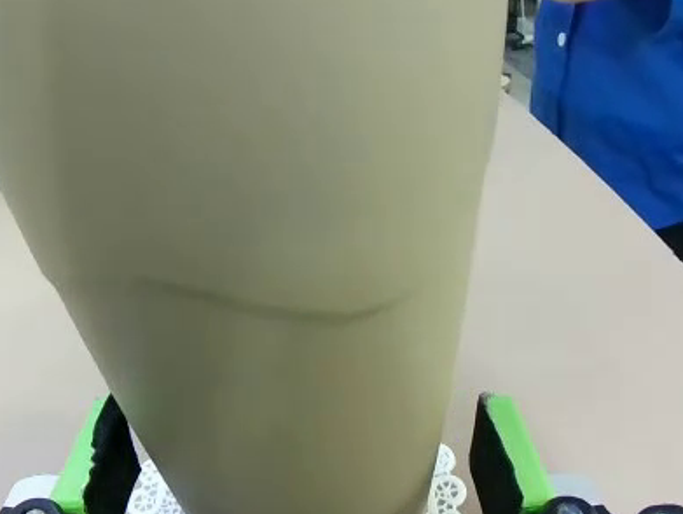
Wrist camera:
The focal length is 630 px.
Prompt: Check which of the spot at pixel (x=103, y=214) and the spot at pixel (x=669, y=322) is farther from the camera.
Response: Probably the spot at pixel (x=669, y=322).

Prompt: The spot at pixel (x=493, y=217) further away than the spot at pixel (x=35, y=436)? Yes or no?
Response: yes

Prompt: How far does the spot at pixel (x=390, y=490) sit from the spot at pixel (x=535, y=177)?
Response: It comes to 8.5 in.

Prompt: What depth does the camera see the spot at pixel (x=535, y=177) at?
Response: I'd estimate 11.7 in.

Prompt: Where along the depth axis is the spot at pixel (x=390, y=490), counting from the camera?
Response: I'd say 4.5 in.

Prompt: From the camera, how far is the spot at pixel (x=507, y=387)?
Response: Estimated at 7.8 in.

Prompt: I'd like to know the distance between the spot at pixel (x=35, y=436) and the spot at pixel (x=669, y=322).
Response: Straight line: 9.0 in.

